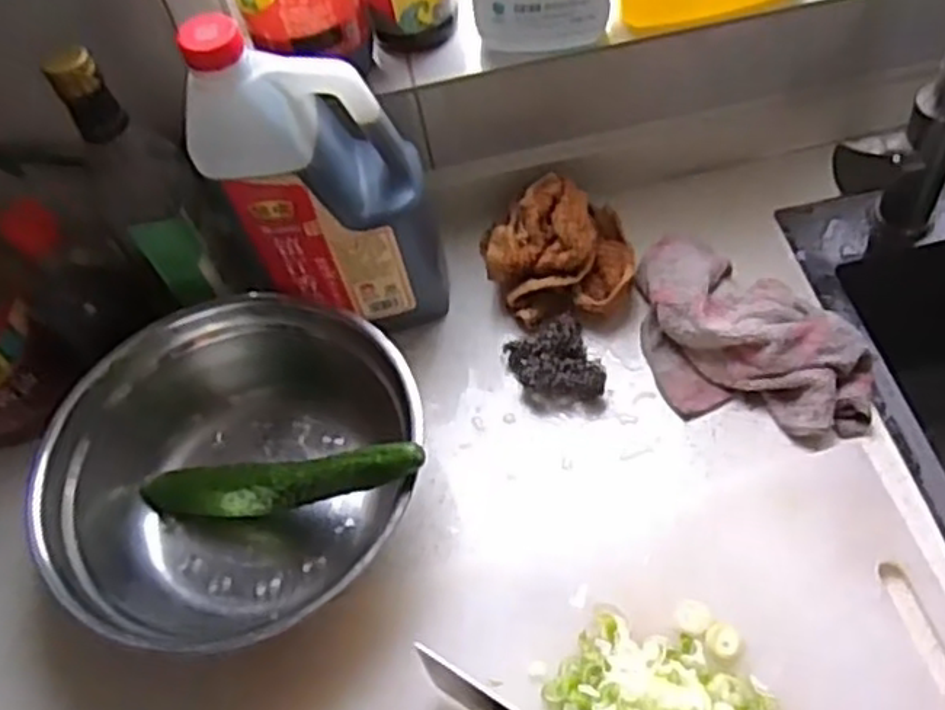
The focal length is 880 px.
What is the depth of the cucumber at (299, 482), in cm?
61.1
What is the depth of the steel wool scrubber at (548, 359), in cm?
69.1
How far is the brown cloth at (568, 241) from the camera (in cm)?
72.3
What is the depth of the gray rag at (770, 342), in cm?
67.7
